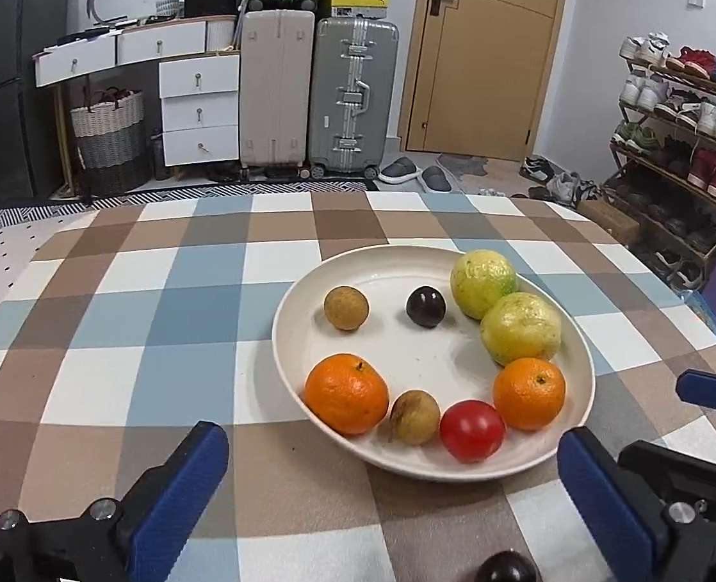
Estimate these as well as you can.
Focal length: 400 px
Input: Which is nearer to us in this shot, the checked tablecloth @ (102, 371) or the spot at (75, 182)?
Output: the checked tablecloth @ (102, 371)
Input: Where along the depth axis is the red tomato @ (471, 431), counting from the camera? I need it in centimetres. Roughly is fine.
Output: approximately 18 cm
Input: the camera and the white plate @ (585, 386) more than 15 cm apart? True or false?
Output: true
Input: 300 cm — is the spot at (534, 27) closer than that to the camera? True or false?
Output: true
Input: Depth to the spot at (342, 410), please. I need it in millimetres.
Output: approximately 185 mm
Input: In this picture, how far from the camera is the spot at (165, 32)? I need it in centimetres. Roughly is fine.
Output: approximately 129 cm
